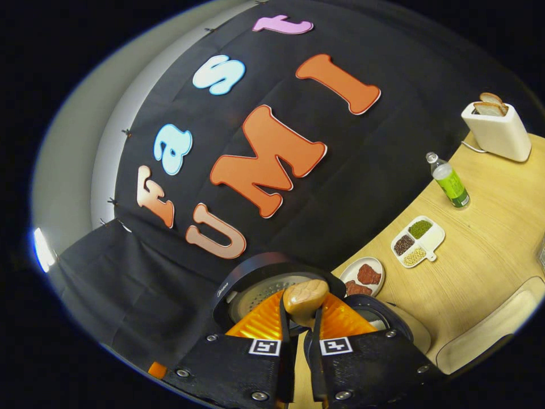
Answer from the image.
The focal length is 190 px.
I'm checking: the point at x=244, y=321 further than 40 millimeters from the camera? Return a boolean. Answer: true
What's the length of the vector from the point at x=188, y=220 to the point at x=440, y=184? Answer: 101 centimeters
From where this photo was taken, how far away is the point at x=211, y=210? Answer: 78 centimeters
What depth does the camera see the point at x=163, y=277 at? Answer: 85 centimeters
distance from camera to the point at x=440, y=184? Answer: 31 centimeters
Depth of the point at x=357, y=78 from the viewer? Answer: 43 centimeters
